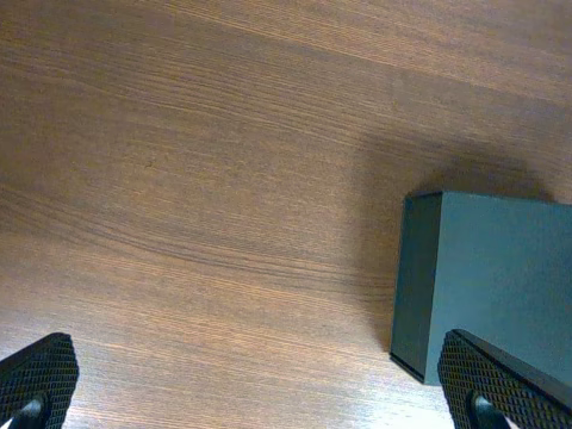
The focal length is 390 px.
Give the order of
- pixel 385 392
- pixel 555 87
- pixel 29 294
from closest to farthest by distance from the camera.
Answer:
pixel 29 294 → pixel 385 392 → pixel 555 87

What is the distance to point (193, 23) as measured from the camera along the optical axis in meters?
0.431

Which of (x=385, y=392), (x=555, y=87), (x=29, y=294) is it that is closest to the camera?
(x=29, y=294)

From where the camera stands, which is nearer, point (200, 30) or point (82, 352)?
point (82, 352)

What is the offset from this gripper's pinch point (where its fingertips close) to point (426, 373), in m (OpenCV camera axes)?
(0.135, 0.112, 0.267)

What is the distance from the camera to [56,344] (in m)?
0.083

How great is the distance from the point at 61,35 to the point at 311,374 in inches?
18.47

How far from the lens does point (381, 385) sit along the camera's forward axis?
17.37 inches

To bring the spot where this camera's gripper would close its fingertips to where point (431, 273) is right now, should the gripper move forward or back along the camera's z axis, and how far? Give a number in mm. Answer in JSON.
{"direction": "forward", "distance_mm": 280}

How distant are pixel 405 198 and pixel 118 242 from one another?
1.066 ft

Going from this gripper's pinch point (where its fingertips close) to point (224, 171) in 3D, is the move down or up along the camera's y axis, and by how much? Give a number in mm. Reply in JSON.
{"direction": "up", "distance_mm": 82}

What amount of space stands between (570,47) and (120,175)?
554mm

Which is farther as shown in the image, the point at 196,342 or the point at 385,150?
the point at 385,150

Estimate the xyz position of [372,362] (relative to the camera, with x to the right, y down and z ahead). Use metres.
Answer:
(0.096, 0.167, 0.441)

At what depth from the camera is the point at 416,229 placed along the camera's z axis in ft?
1.371

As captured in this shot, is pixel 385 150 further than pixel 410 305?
Yes

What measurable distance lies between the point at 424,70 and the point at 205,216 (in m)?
0.306

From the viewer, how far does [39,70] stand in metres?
0.407

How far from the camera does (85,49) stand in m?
0.414

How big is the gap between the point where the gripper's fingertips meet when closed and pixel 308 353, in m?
0.359

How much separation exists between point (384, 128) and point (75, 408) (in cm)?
46.0

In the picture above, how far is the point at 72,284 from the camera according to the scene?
0.402 m

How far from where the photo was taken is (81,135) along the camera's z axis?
410mm

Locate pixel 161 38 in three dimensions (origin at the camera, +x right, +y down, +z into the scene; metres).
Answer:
(-0.140, -0.198, 0.426)

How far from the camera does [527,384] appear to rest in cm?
7.0

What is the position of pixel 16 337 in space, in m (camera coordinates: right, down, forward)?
(-0.288, 0.132, 0.392)

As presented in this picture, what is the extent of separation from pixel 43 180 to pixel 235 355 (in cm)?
28.4
